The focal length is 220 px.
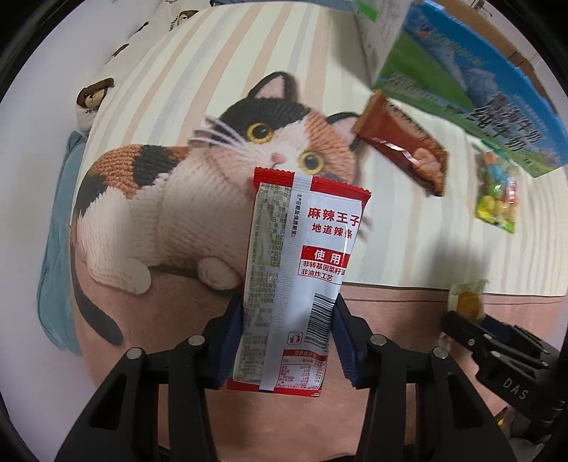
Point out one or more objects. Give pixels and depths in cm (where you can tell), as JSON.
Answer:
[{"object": "cat-print cloth", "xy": [177, 185]}, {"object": "teal cloth", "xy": [56, 249]}, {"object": "red-and-white spicy strip packet", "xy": [297, 270], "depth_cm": 10.4}]

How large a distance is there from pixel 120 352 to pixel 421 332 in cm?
25.6

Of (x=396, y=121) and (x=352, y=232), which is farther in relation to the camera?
(x=396, y=121)

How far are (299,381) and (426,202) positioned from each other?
0.155m

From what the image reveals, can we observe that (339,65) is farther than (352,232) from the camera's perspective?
Yes

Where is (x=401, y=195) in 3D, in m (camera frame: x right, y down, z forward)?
(0.087, -0.034, 0.142)

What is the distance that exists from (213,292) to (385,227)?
126mm

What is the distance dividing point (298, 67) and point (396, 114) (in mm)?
95

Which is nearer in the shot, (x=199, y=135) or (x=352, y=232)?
(x=352, y=232)

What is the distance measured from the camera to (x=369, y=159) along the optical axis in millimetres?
144

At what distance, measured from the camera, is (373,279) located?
5.57 inches

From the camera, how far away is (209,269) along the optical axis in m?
0.135

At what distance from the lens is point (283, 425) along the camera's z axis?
0.443 ft

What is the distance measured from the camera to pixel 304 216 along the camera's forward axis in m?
0.103

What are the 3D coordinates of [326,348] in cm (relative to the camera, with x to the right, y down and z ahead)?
(2.3, 5.8, 10.6)

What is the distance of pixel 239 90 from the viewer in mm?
146

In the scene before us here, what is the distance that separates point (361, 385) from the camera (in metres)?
0.063

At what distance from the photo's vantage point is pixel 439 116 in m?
0.159
